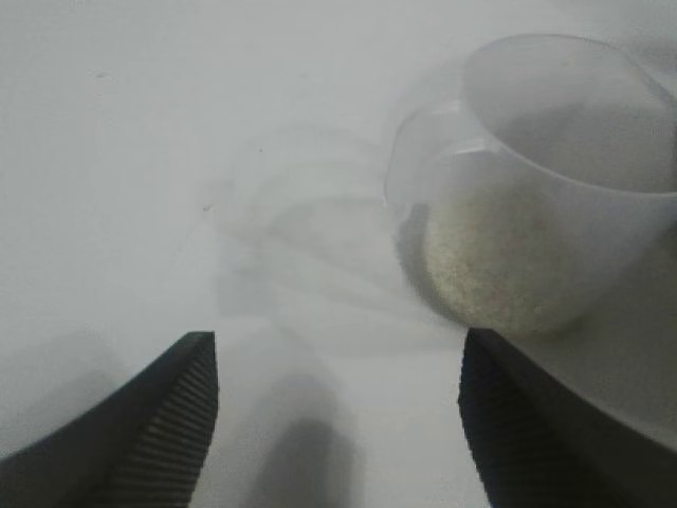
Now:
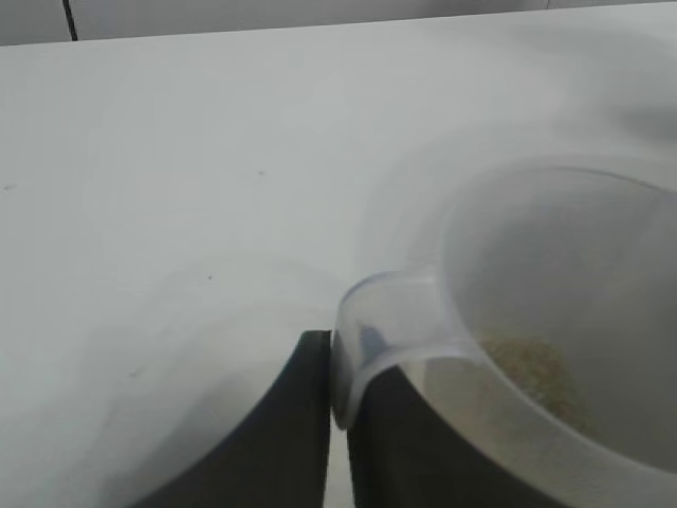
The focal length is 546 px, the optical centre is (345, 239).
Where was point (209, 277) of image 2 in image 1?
[257, 156]
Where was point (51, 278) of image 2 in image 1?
[134, 149]
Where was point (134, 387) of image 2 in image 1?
[199, 227]
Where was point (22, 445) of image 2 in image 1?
[119, 257]
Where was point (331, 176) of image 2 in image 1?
[361, 85]
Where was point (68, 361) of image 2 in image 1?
[149, 206]
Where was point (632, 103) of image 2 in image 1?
[644, 35]
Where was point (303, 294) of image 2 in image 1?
[331, 173]
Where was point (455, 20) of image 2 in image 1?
out of view
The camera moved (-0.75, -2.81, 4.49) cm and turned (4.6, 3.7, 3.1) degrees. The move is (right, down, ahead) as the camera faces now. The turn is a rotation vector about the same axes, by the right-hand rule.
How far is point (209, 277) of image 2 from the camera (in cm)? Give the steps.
Match in image 1: (257, 156)
Lens distortion: small
Corrected for the turn = (257, 156) rotated by (-4.6, -3.7, -3.1) degrees = (218, 205)
Parallax in y = 205 - 277 = -72 px
Pixels from centre = 205 - 239 = -34 px
Depth = (focal length * move down - pixels from centre * move ahead) / parallax = (546 * (-2.81) - (-34) * 4.49) / (-72) = (-1534.26 - (-152.66)) / (-72) = -1381.6 / (-72) = 19.2 cm
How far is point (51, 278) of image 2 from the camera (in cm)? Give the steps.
Match in image 1: (134, 149)
Lens distortion: small
Corrected for the turn = (134, 149) rotated by (-4.6, -3.7, -3.1) degrees = (91, 204)
Parallax in y = 204 - 278 = -74 px
Pixels from centre = 204 - 239 = -35 px
Depth = (focal length * move down - pixels from centre * move ahead) / parallax = (546 * (-2.81) - (-35) * 4.49) / (-74) = (-1534.26 - (-157.15)) / (-74) = -1377.11 / (-74) = 18.6 cm
